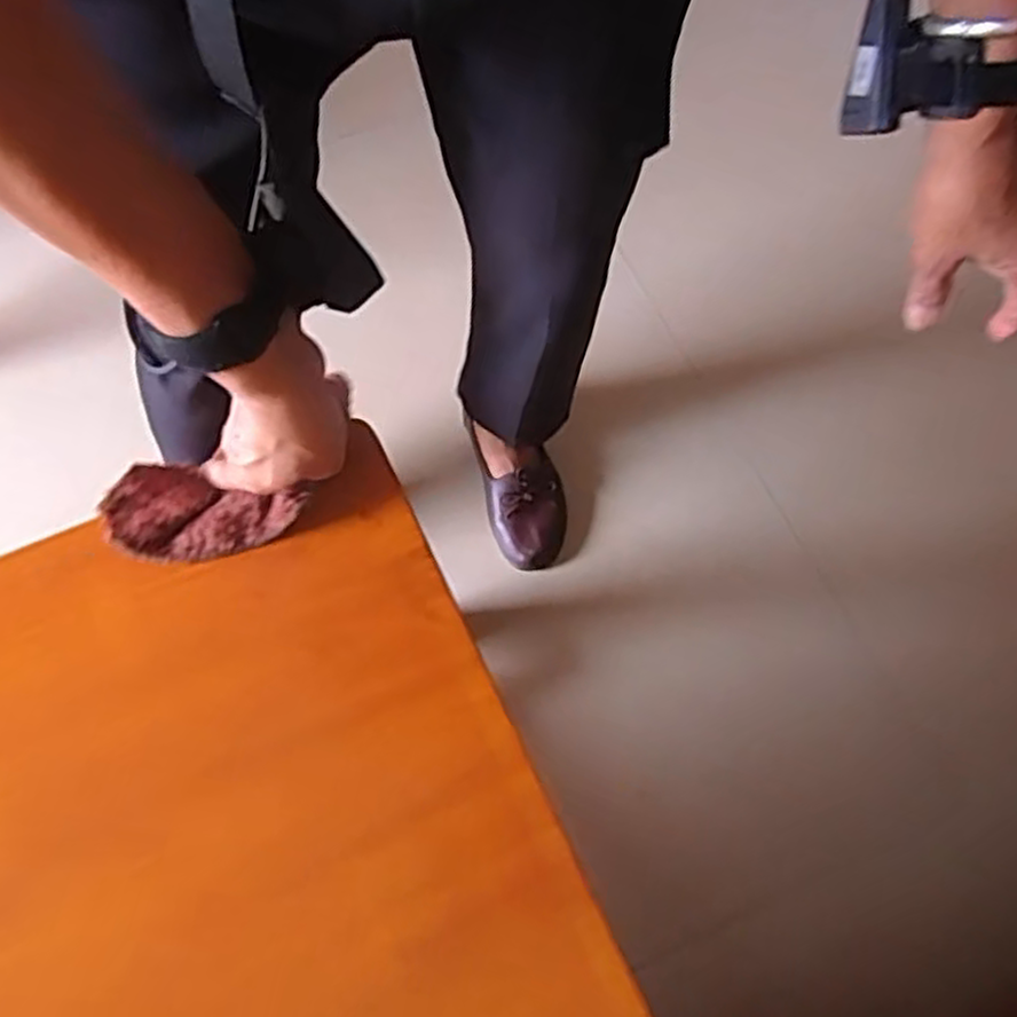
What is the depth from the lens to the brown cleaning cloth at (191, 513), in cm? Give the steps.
Edges: (100, 503), (290, 527)
Real size parallel to the image plane ~ 12.4 cm
Size in the image = sqrt((290 - 100)**2 + (527 - 503)**2) = 192 px
Focal length ~ 850 px
Depth = focal length * real size / size in the image = 850 * 12.4 / 192 = 54.9 cm
